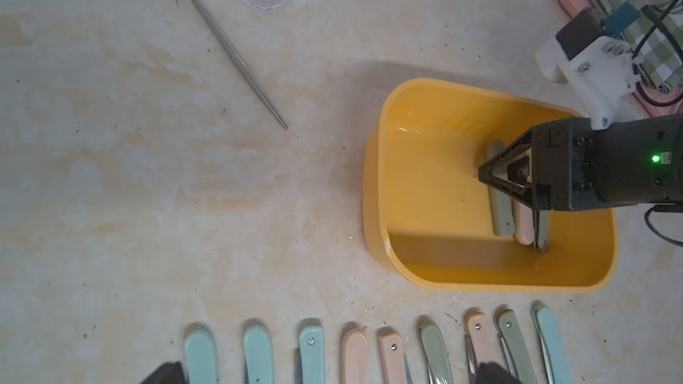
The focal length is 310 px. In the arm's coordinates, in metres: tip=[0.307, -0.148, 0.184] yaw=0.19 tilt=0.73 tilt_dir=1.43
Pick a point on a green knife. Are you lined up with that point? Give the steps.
Green knife: pixel (502, 217)
Where the gripper would land, going straight down: (259, 299)
Gap right in the image ≈ 0.246 m
Gap up in the image ≈ 0.070 m
Image right, in the arm's axes = (cos(yaw), sin(yaw)) = (cos(0.19), sin(0.19)) = (0.982, 0.189)
Image up, in the arm's axes = (-sin(yaw), cos(yaw)) = (-0.189, 0.982)
Move = gap right × image right + gap up × image up = 0.246 × (0.982, 0.189) + 0.070 × (-0.189, 0.982) = (0.228, 0.115) m
Target = tip + move = (0.307, -0.148) + (0.228, 0.115) = (0.535, -0.033) m
Distance to move = √(0.228² + 0.115²) = 0.255 m
Lined up (within 0.02 m)? 0.255 ≥ 0.02, so no
